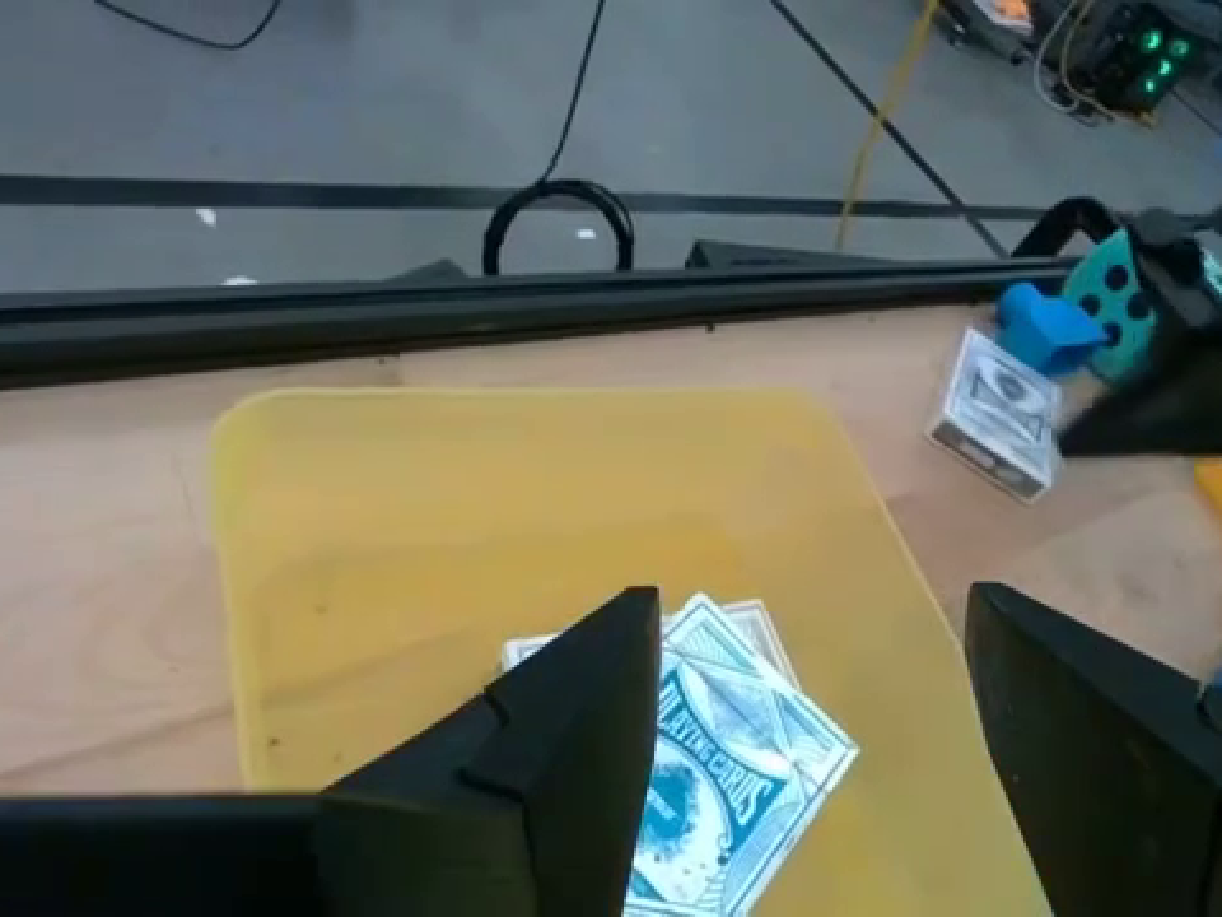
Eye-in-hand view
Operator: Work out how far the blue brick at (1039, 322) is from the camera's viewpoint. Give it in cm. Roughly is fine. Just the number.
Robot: 49
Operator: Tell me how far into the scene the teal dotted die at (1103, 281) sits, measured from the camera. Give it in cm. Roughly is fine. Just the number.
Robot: 53
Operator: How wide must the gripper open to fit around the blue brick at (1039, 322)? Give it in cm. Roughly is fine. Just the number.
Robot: 6
